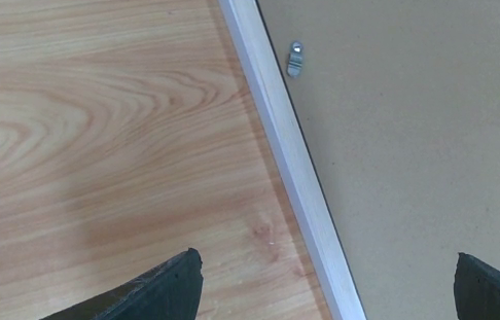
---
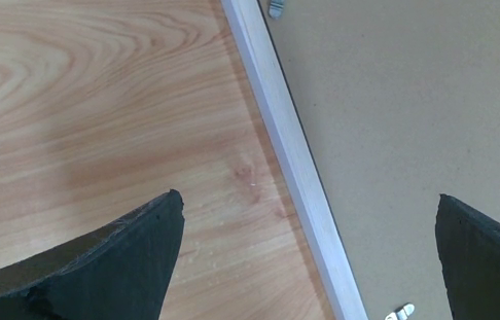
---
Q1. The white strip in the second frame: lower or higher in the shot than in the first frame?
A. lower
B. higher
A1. B

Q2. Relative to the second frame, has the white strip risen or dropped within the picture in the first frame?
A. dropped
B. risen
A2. A

